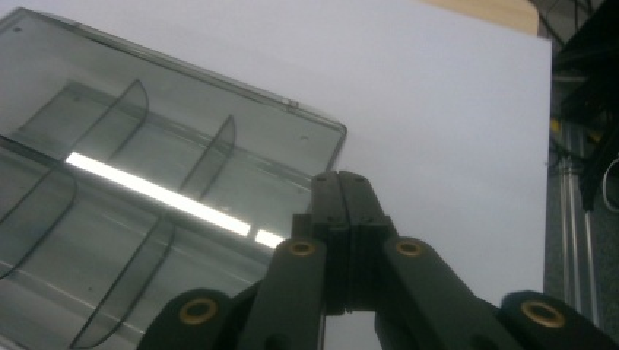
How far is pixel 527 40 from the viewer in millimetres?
265

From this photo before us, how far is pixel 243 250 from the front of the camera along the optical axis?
0.165 meters

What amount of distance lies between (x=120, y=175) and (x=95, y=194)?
0.016 metres

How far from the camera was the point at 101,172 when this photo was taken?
0.587 feet

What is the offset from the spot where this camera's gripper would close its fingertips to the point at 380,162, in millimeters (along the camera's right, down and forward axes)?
(35, -14, 85)

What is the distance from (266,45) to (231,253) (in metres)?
0.156

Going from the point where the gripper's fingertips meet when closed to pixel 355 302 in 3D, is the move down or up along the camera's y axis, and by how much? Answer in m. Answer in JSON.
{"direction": "down", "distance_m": 0.025}

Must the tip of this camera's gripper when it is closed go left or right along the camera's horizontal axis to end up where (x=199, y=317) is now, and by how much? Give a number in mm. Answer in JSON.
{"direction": "left", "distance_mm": 27}

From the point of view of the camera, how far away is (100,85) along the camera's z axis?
20.8 cm

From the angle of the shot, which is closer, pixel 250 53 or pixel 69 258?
pixel 69 258

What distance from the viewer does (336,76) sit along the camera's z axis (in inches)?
8.97

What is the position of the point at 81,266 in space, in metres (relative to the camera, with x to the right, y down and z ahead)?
(-0.112, 0.045, 0.155)

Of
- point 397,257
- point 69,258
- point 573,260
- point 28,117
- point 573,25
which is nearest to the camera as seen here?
point 397,257

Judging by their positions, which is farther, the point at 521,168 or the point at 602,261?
the point at 602,261

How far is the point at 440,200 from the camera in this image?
188 mm

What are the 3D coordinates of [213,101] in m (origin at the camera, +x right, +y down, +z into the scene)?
(-0.063, -0.049, 0.209)

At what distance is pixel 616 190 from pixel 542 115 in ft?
4.028

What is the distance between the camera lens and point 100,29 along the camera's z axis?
9.15 inches

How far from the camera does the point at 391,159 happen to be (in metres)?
0.199

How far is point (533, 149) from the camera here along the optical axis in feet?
0.696

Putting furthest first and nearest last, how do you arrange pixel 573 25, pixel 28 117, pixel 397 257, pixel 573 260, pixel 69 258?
pixel 573 25 → pixel 573 260 → pixel 28 117 → pixel 69 258 → pixel 397 257

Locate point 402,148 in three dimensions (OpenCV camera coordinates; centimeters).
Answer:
(6.0, -1.7, 20.4)

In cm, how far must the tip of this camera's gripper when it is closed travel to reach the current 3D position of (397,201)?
8.5

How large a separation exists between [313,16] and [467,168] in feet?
0.551

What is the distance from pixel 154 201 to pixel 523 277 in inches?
8.07

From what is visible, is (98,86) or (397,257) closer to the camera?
(397,257)

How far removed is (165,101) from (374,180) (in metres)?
0.143
